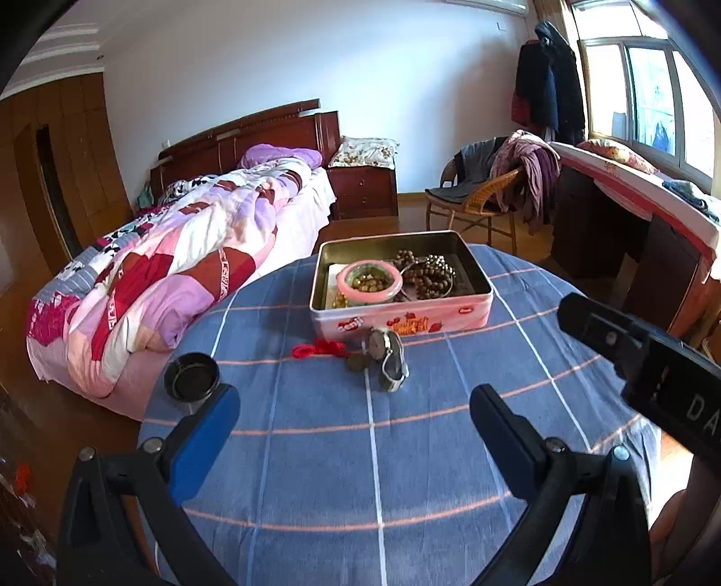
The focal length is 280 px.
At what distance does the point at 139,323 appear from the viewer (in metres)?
0.514

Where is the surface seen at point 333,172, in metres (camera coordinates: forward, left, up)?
(1.959, 0.142, 1.041)

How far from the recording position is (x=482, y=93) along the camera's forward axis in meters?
1.680

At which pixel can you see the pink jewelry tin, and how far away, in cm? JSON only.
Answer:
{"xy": [400, 318], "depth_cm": 28.2}

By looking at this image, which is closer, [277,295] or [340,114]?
[277,295]

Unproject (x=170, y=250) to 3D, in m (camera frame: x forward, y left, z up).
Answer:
(0.749, 0.596, 0.186)

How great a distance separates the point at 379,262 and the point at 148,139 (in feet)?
10.983

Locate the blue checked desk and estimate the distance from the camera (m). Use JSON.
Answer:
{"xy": [405, 450], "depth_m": 0.197}

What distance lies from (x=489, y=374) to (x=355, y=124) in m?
2.406

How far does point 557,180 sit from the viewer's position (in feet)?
2.990

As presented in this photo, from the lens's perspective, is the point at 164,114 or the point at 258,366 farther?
the point at 164,114

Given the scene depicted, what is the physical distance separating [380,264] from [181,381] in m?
0.274

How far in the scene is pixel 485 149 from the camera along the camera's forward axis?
120.9 cm

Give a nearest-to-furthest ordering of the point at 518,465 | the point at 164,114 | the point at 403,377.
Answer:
the point at 518,465, the point at 403,377, the point at 164,114

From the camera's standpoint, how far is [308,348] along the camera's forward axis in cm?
29.0

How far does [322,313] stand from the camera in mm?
280

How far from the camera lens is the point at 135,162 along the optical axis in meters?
2.133

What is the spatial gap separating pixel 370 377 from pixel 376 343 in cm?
3.5

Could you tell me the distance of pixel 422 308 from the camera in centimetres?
27.4

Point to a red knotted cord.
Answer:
(321,348)
